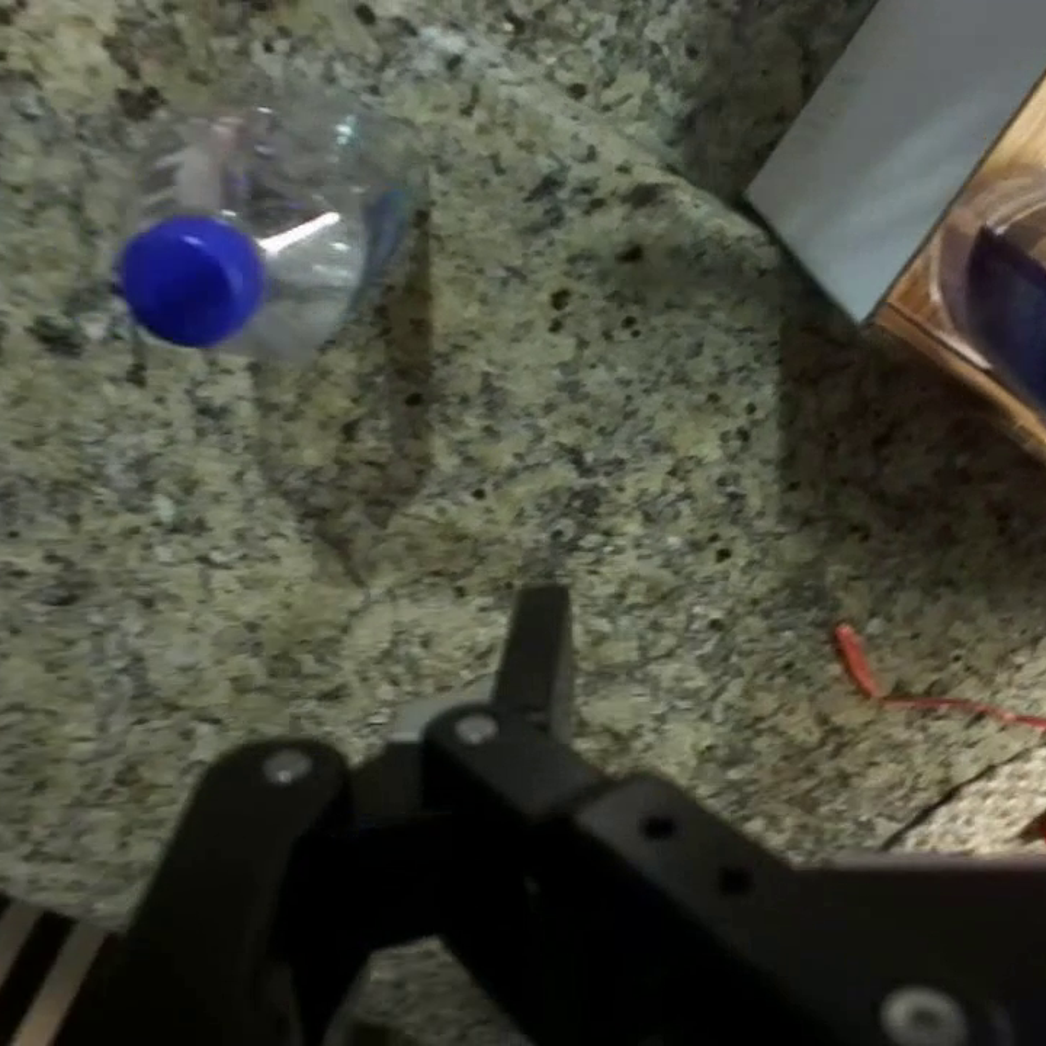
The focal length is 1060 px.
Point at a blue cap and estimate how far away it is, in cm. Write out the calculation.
Pixel: (192, 278)
Edge pixels: (190, 215), (190, 346)
Size in the image = 346 - 215 = 131 px
True size ~ 3.1 cm
Depth = focal length * true size / size in the image = 1060 * 3.1 / 131 = 25.1 cm
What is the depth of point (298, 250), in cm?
28.5
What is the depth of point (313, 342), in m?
0.313
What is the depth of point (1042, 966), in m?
0.085
